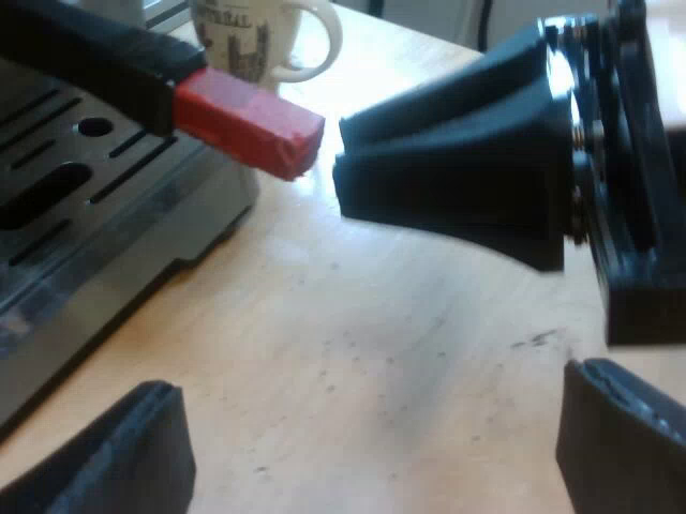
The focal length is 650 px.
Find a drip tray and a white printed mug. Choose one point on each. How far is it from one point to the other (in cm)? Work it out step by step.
Drip tray: at (110, 206), depth ≈ 30.7 cm
White printed mug: at (247, 36), depth ≈ 42.5 cm
Difference in the image plane ≈ 13.0 cm
Depth difference = 42.5 − 30.7 = 11.8 cm
Straight-line distance = √(difference in the image plane² + depth difference²) = √(13.0² + 11.8²) = 17.6 cm
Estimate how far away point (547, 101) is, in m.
0.184
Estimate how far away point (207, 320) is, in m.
0.334
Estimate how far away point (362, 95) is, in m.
0.515
